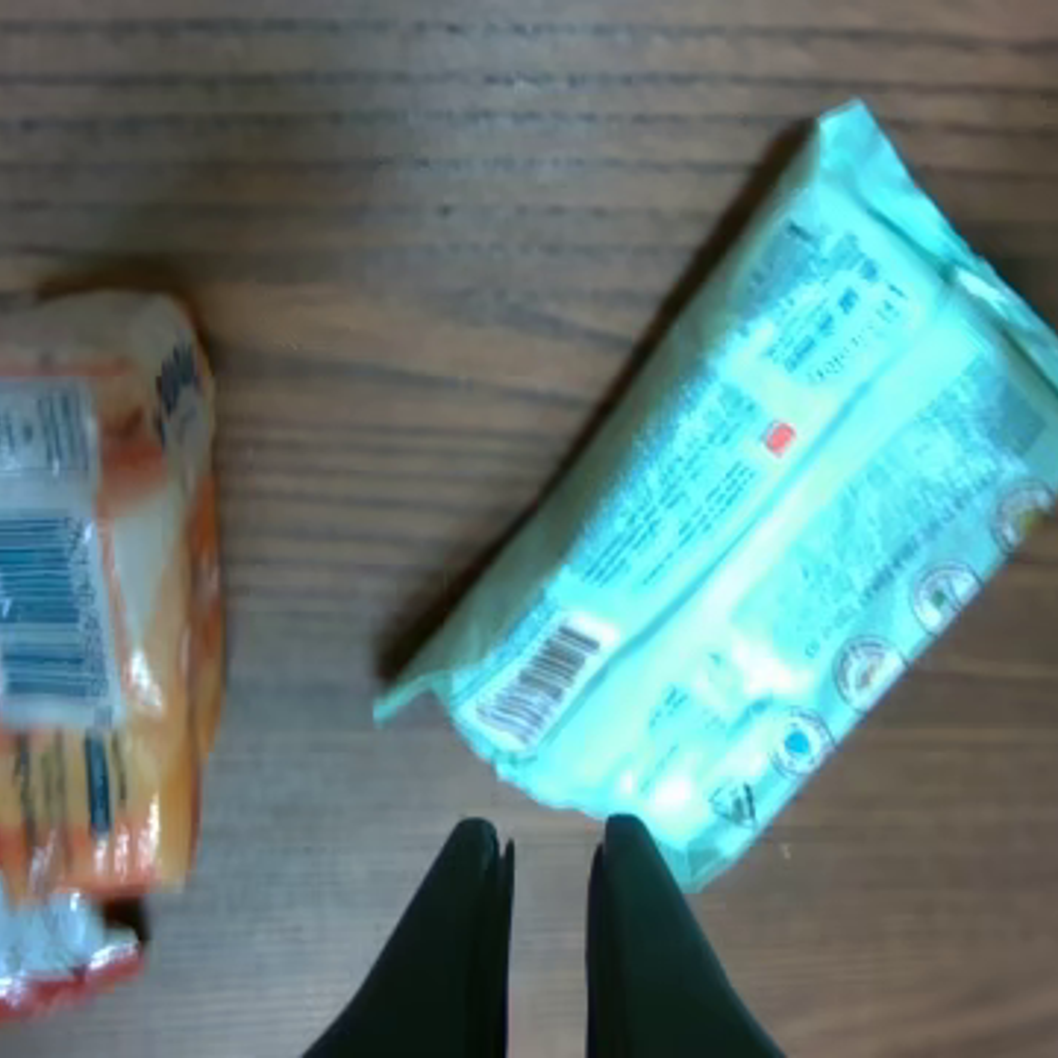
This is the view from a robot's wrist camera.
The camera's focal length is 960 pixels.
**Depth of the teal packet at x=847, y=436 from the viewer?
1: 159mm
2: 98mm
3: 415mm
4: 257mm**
1

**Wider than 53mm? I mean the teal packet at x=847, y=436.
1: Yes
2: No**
1

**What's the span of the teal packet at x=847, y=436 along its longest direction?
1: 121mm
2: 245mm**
1

